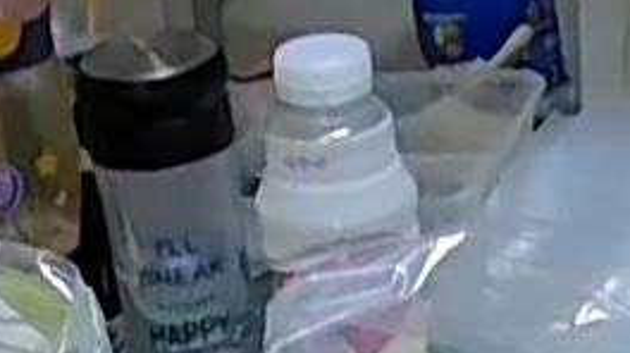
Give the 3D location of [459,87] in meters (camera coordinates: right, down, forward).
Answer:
(0.095, -0.059, 0.907)

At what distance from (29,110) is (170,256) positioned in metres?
0.227

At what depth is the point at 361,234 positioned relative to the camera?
0.572 m

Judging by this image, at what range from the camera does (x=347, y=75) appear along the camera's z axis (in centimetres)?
56.1

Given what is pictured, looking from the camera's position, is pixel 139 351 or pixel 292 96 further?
pixel 139 351

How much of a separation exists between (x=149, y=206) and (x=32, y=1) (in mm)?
204

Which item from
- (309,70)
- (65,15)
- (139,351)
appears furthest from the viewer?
(65,15)

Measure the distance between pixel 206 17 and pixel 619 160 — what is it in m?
0.381

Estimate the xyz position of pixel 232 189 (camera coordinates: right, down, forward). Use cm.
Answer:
(-3.8, 0.6, 65.1)

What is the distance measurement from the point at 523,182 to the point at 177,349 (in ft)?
0.693

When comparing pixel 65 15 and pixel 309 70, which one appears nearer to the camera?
pixel 309 70

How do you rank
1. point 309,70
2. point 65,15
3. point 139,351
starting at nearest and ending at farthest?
point 309,70 → point 139,351 → point 65,15

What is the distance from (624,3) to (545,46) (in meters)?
1.538

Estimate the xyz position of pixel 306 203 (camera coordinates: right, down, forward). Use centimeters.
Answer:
(-0.3, 1.1, 56.9)

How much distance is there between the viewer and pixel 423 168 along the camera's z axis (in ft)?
2.764

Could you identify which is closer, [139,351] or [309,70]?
[309,70]

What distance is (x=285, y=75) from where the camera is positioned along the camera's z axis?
566 mm

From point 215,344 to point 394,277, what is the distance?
24.4 cm

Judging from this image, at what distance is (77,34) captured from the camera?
264.7 centimetres

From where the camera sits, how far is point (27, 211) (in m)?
0.825

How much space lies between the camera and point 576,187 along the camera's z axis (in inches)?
29.01

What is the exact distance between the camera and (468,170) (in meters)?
0.838

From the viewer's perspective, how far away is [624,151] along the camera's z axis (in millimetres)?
751
